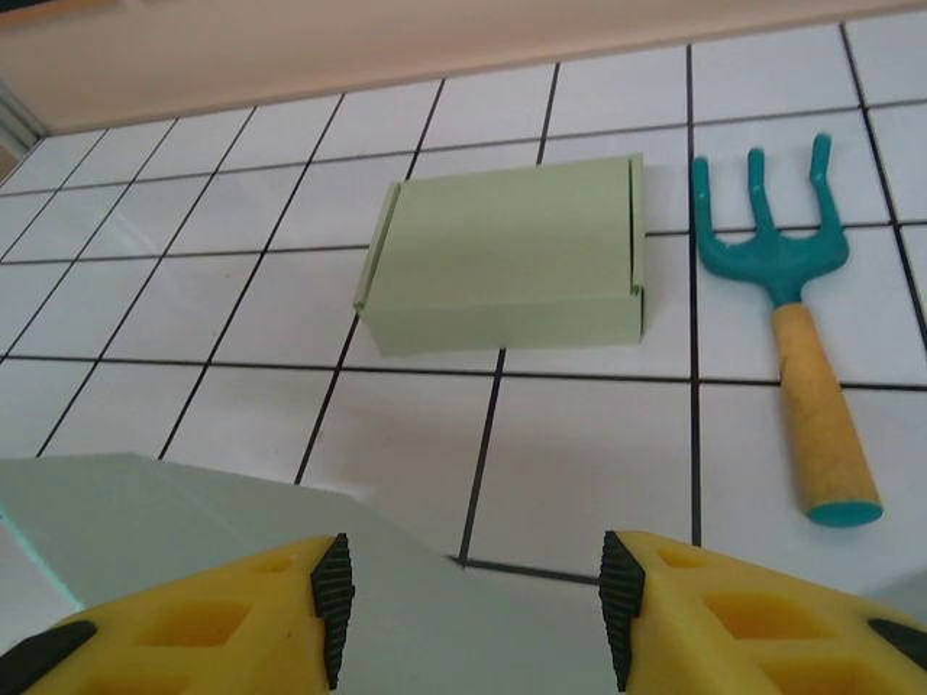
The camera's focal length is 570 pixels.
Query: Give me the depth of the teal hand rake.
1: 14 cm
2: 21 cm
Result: 2
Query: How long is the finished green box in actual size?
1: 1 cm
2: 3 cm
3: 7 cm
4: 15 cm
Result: 4
